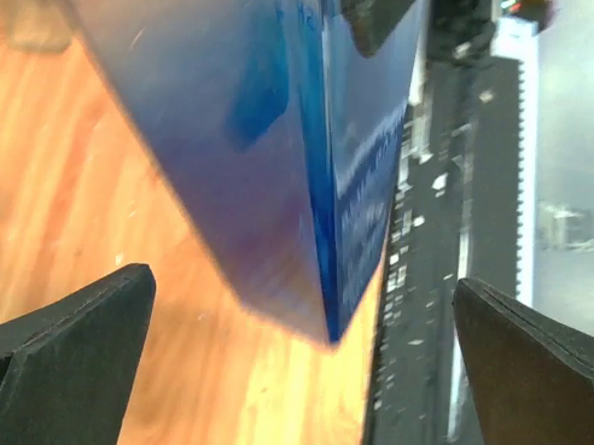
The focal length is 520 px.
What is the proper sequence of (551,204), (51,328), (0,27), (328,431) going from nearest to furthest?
1. (51,328)
2. (328,431)
3. (0,27)
4. (551,204)

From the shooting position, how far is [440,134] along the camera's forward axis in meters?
0.489

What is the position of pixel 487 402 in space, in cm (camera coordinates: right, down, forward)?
(4.5, 4.2, 12.1)

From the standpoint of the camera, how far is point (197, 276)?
41.7 centimetres

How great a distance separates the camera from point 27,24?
45.0cm

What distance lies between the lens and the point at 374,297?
43.6cm

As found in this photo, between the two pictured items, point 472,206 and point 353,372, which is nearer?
point 353,372

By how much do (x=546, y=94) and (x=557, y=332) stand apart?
19.32 inches

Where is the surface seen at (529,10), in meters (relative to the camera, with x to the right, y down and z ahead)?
(0.247, -0.225, 0.543)

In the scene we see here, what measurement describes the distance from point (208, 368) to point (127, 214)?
0.139 meters

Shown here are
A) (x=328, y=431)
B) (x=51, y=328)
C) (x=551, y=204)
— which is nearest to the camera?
(x=51, y=328)

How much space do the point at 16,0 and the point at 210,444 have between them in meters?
0.408

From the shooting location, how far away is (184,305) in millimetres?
410

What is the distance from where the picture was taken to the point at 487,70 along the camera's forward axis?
0.513m

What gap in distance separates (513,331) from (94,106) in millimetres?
417

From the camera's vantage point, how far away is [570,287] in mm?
465

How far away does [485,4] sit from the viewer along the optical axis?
0.527 m

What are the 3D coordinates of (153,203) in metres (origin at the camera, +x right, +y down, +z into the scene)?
(-0.117, -0.016, 0.427)

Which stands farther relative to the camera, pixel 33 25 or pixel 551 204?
pixel 551 204

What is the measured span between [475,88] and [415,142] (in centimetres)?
8.8

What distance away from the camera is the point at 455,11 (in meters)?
0.520

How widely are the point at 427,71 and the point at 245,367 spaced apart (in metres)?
0.326

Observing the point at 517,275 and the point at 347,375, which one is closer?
the point at 347,375
